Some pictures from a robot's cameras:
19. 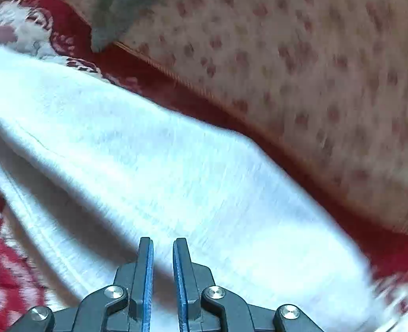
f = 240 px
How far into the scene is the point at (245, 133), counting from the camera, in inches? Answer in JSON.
{"value_in": 16.8}
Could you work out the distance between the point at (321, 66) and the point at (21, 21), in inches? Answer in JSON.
{"value_in": 28.8}
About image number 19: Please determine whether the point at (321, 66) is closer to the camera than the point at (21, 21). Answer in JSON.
{"value": true}
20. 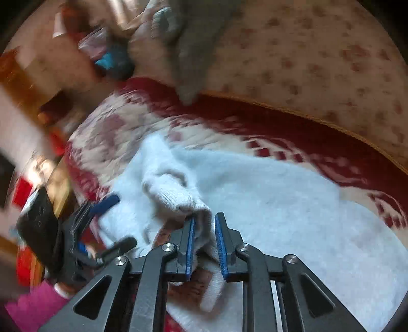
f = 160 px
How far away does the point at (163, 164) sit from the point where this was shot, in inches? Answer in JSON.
{"value_in": 6.9}
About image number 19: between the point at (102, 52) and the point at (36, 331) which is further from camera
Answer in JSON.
{"value": "point at (102, 52)"}
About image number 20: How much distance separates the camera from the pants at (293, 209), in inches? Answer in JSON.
{"value_in": 5.6}
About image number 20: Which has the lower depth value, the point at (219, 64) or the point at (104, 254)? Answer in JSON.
{"value": "point at (104, 254)"}
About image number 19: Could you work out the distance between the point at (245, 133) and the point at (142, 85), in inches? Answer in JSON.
{"value_in": 8.9}
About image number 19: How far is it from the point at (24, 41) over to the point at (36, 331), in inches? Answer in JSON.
{"value_in": 27.1}
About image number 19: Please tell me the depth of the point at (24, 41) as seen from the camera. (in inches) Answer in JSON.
{"value_in": 17.5}
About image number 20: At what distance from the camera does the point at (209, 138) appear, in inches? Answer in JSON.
{"value_in": 13.0}
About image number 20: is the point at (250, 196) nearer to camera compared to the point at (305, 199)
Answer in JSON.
{"value": false}
